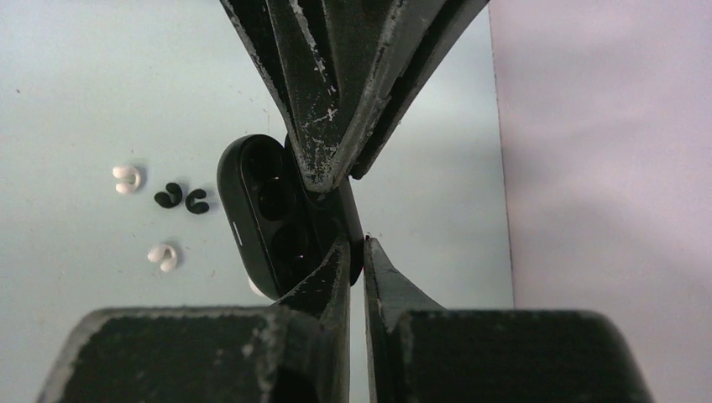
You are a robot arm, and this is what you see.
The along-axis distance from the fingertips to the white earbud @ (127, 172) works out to 161 mm.
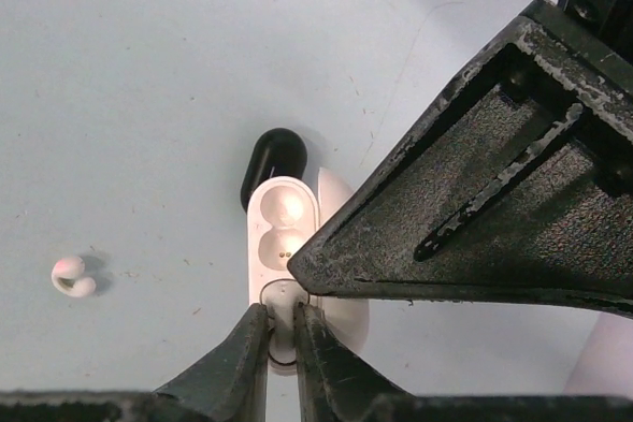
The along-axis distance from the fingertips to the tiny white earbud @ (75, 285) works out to 92 mm.
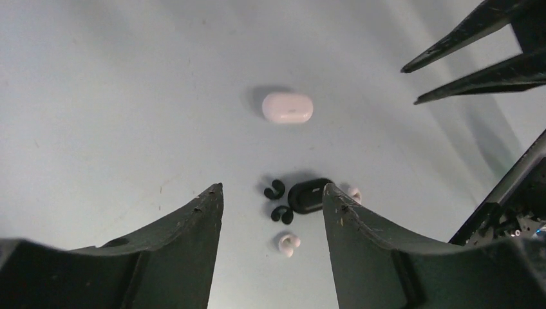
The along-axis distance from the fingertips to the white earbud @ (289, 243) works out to 56 mm.
